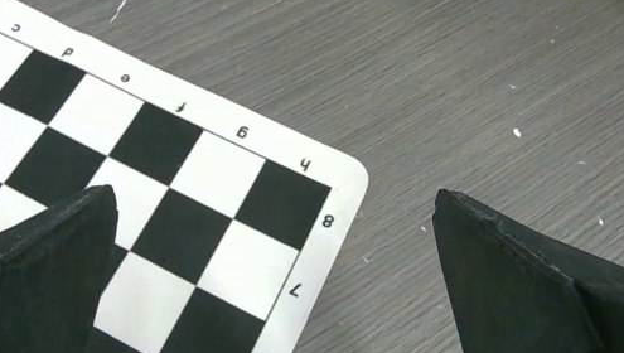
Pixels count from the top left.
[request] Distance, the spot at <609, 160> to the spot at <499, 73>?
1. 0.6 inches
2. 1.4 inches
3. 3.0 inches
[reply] 3. 3.0 inches
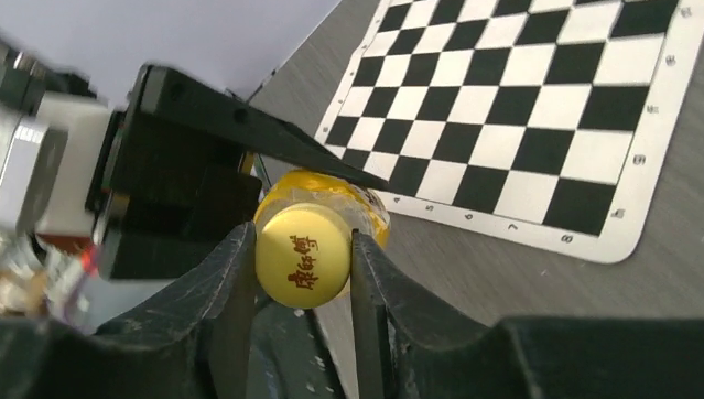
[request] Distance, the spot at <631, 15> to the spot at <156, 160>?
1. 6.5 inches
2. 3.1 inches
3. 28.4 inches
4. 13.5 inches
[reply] 4. 13.5 inches
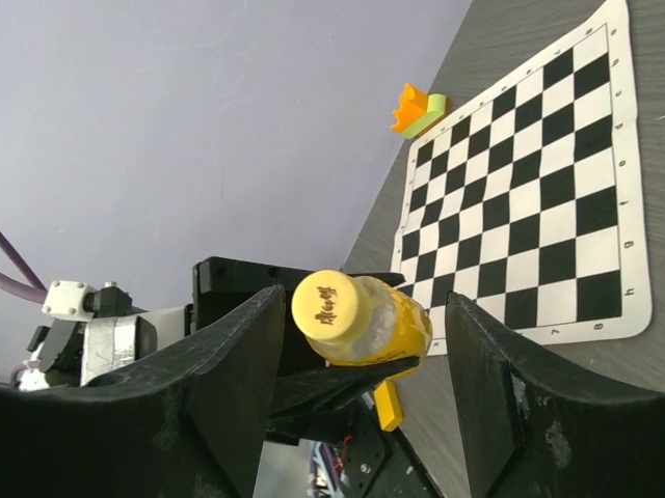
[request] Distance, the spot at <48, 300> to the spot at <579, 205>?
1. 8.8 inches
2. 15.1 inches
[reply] 2. 15.1 inches
